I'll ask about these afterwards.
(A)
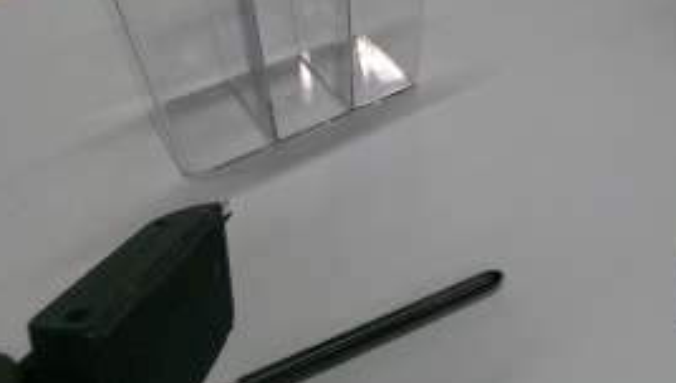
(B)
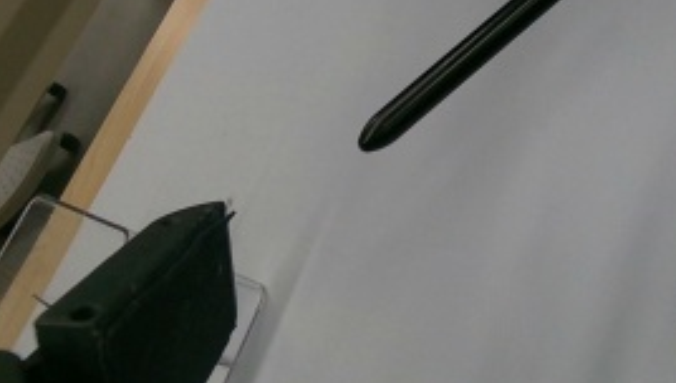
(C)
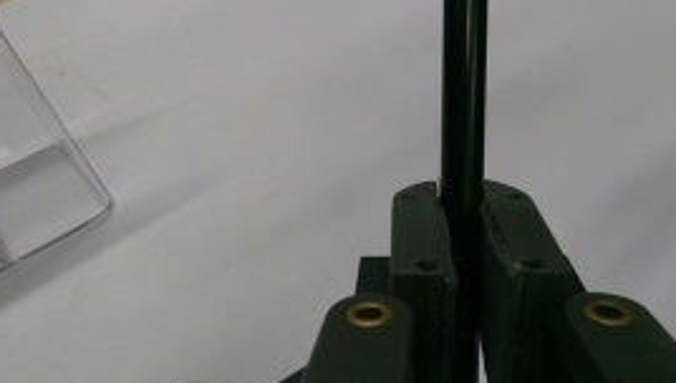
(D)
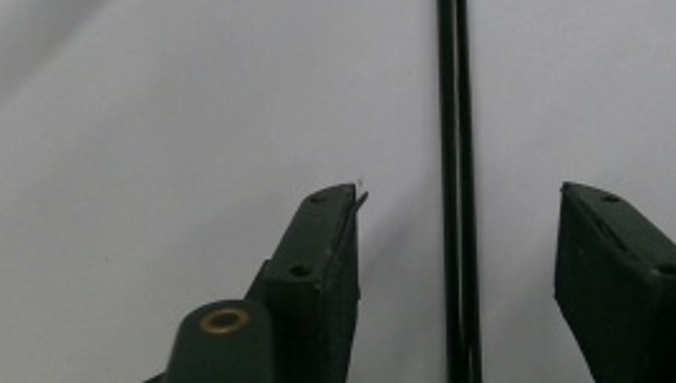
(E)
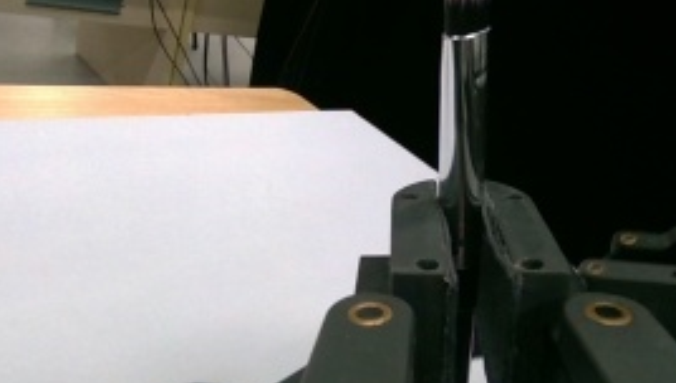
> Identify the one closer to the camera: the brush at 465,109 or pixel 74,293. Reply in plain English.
The closer one is the brush at 465,109.
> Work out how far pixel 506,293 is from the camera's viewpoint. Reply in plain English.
Roughly 8.0 centimetres from the viewpoint.
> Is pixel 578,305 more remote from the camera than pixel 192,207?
no
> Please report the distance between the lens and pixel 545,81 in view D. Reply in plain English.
Somewhere near 12.7 centimetres.
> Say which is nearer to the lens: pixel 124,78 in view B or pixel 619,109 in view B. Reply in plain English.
Pixel 619,109 in view B is closer.
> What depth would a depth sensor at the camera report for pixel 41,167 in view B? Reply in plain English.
About 175.9 centimetres.
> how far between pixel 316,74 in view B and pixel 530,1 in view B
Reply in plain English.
The distance is about 23.9 centimetres.
